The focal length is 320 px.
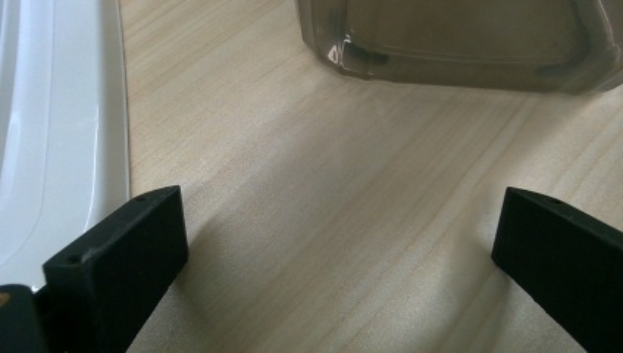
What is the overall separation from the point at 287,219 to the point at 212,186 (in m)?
0.028

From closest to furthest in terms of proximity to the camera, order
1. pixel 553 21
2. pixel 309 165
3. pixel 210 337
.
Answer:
pixel 210 337
pixel 309 165
pixel 553 21

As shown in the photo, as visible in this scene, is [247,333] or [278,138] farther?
[278,138]

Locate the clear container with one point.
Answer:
[454, 40]

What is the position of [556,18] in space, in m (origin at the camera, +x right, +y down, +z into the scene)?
(0.102, -0.065, 0.130)

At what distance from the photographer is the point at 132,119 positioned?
0.117 metres

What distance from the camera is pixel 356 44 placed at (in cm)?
13.1

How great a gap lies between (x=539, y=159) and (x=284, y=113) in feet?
0.303

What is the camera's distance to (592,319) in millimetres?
61

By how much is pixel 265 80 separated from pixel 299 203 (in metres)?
0.053

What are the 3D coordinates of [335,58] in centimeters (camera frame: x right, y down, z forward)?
(1.0, -4.8, 12.9)

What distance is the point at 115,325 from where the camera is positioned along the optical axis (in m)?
0.061

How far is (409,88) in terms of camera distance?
0.123 metres

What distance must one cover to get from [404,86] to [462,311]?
8.1 centimetres

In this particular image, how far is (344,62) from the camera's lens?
0.419ft

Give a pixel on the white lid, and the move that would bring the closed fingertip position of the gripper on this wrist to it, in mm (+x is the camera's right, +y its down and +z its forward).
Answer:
(50, 125), offset (-105, -25, 2)

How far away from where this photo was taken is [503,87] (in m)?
0.123

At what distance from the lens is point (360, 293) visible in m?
0.093

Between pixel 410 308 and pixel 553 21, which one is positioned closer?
pixel 410 308
